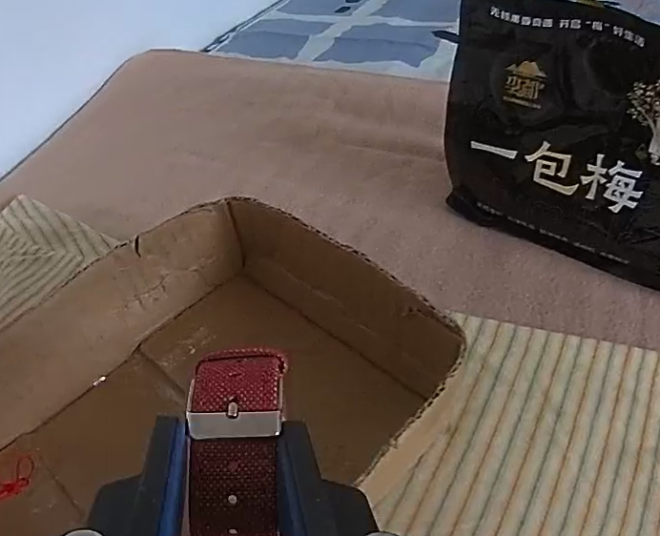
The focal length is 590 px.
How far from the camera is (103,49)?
573 millimetres

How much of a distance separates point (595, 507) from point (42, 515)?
264mm

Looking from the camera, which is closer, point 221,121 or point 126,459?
point 126,459

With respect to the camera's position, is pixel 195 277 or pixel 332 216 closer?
pixel 195 277

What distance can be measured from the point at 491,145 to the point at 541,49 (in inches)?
2.70

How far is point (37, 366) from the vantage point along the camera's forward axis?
274 millimetres

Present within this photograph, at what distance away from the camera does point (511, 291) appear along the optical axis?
1.117 ft

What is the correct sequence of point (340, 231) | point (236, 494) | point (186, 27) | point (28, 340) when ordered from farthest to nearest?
1. point (186, 27)
2. point (340, 231)
3. point (28, 340)
4. point (236, 494)

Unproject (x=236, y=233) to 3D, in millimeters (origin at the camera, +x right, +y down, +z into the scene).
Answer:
(-54, -20, 337)

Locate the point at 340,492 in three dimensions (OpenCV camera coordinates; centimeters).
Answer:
(0.3, 3.9, 9.7)

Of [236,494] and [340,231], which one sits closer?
[236,494]

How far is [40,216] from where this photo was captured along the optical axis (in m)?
0.421

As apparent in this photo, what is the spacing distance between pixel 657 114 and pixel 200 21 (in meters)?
0.585

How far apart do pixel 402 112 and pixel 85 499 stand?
388 mm

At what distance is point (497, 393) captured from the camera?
0.288 meters

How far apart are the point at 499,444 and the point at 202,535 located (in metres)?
0.194

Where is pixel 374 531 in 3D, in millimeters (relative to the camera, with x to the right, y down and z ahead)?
(8, 41, 87)

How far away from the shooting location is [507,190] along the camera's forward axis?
14.17 inches

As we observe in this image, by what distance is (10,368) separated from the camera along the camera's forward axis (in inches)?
10.35

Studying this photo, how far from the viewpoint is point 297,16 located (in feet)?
2.492

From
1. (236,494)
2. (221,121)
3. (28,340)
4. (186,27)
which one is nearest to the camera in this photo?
(236,494)

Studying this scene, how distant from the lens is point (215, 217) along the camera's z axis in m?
0.322

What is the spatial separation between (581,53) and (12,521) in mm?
397
